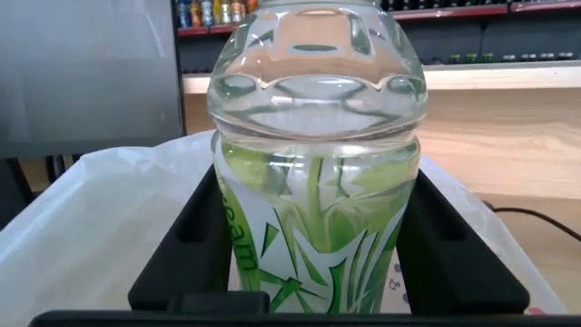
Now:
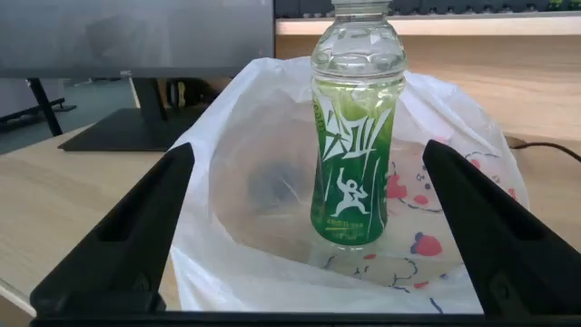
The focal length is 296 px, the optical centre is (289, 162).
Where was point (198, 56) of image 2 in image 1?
[72, 126]
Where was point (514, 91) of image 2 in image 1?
[467, 147]
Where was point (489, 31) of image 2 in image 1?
[441, 84]
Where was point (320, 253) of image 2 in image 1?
out of view
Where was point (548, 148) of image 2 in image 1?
[518, 211]
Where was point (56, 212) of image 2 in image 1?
out of view
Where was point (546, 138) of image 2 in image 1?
[505, 196]
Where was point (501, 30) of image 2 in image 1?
[454, 83]
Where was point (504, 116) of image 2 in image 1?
[460, 174]
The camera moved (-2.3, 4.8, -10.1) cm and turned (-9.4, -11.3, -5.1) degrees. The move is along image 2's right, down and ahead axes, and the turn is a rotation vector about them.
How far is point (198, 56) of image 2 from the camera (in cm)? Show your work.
In image 1: (72, 126)
Lens distortion: small
Without the rotation = (72, 126) rotated by (9.4, 11.3, 5.1) degrees = (151, 67)
Disparity in x = 151 - 198 = -47 px
Pixels from centre = 151 - 289 = -138 px
Depth = (focal length * move right - pixels from centre * move ahead) / disparity = (296 * (-2.3) - (-138) * (-10.1)) / (-47) = (-680.8 - 1393.8) / (-47) = -2074.6 / (-47) = 44.1 cm
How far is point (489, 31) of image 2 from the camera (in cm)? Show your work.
In image 1: (441, 84)
Lens distortion: small
Without the rotation = (441, 84) rotated by (9.4, 11.3, 5.1) degrees = (548, 33)
Disparity in x = 548 - 489 = 59 px
Pixels from centre = 548 - 289 = 259 px
Depth = (focal length * move right - pixels from centre * move ahead) / disparity = (296 * (-2.3) - 259 * (-10.1)) / 59 = (-680.8 - (-2615.9)) / 59 = 1935.1 / 59 = 32.8 cm
